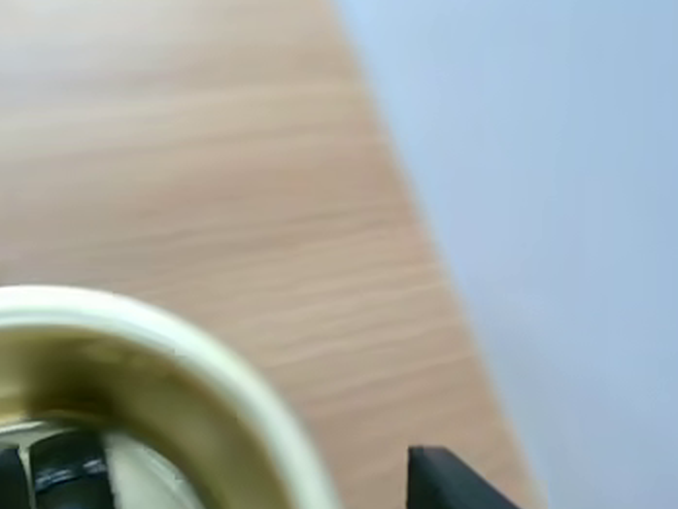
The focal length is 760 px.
<question>Which of pixel [251, 195] and pixel [129, 436] is at the front, depth-wise?</question>
<answer>Pixel [129, 436] is closer to the camera.</answer>
<question>What is the distance between pixel [379, 288] and pixel [405, 41], measured point to point?</question>
<answer>That's roughly 112 mm.</answer>
<question>Find the depth of pixel [405, 41].</question>
<answer>Its depth is about 342 mm.</answer>
<question>What's the distance to pixel [379, 288] from the camera position?</question>
<answer>Maybe 327 mm.</answer>
<question>Determine whether pixel [500, 278] is positioned at a distance of less than 100 mm from the camera.</question>
<answer>no</answer>
<question>distance from camera to pixel [416, 63]?</question>
<answer>I'd estimate 337 mm.</answer>
